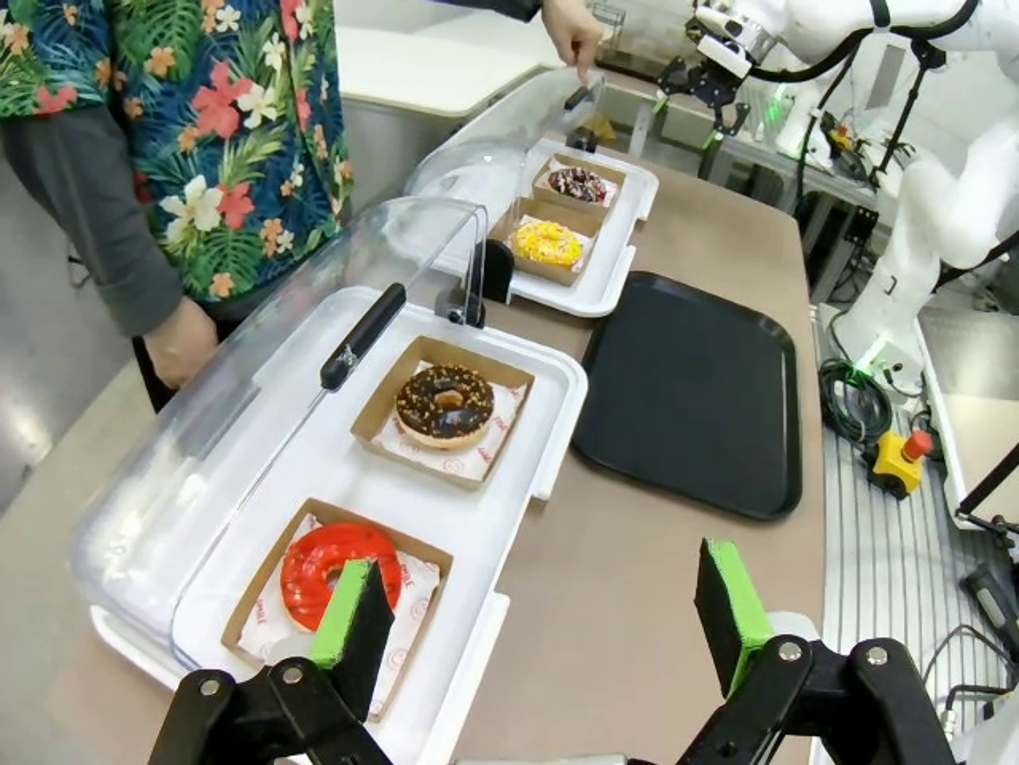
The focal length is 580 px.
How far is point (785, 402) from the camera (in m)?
0.654
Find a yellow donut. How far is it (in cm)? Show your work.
Pixel: (546, 243)
Edges: (513, 238), (582, 247)
Size in the image = sqrt((582 - 513)^2 + (247 - 238)^2) = 70 px
Real size: about 9.2 cm
Distance from the camera = focal length * real size / size in the image = 580 * 9.2 / 70 = 76.2 cm
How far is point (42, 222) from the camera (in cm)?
185.5
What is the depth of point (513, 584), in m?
0.455
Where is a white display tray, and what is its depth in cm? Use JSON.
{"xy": [593, 295], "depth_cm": 72.2}
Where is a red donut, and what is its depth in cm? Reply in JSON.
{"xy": [316, 558], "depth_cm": 40.4}
